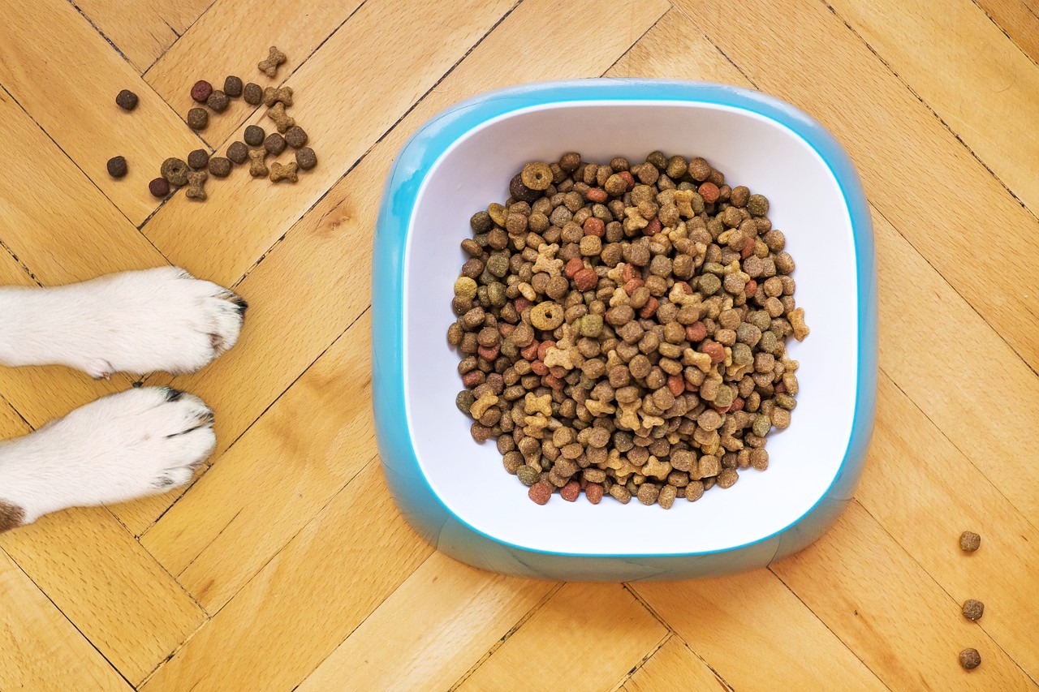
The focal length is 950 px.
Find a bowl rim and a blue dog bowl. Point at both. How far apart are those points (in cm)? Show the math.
Bowl rim: pixel (567, 95), depth ≈ 42.0 cm
Blue dog bowl: pixel (430, 378), depth ≈ 43.9 cm
Offset across the image ≈ 14.1 cm
Depth offset = 43.9 - 42.0 = 1.9 cm
Total distance = √(offset across the image² + depth offset²) = √(14.1² + 1.9²) = 14.2 cm
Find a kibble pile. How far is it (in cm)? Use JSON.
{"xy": [626, 329], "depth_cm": 41.9}
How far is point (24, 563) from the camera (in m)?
0.48
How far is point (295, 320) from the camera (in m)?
0.48
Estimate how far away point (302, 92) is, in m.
0.48
